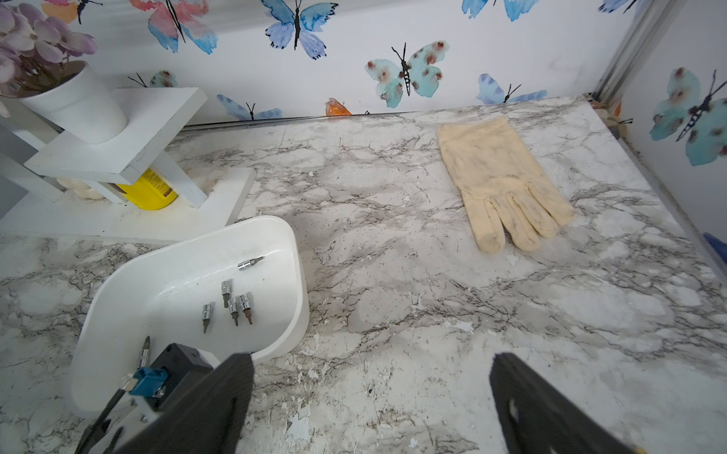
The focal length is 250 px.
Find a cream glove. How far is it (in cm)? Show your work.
Location: (503, 183)
Opposite edges: (449, 124), (539, 246)
Size in pixels = √((539 − 449)² + (246 − 124)²) = 152 px
Actual size ≈ 24.3 cm
Distance from the camera = focal length × actual size / size in pixels = 250 × 24.3 / 152 = 40.0 cm
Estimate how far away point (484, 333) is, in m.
0.287
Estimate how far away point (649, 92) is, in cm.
42.1
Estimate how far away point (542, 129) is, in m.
0.443
